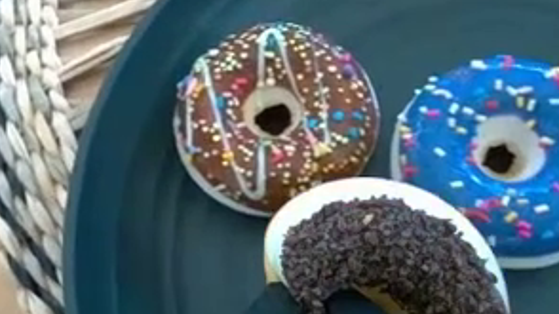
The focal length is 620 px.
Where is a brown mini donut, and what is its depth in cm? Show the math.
Location: (278, 101)
Endpoints: (182, 155), (364, 73)
Size in pixels = sqrt((364 - 182)**2 + (155 - 73)**2) = 200 px
Physical size ~ 4.6 cm
Depth = focal length * physical size / size in pixels = 620 * 4.6 / 200 = 14.3 cm
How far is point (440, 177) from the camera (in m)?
0.129
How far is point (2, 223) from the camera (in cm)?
16.7
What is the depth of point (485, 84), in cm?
13.6
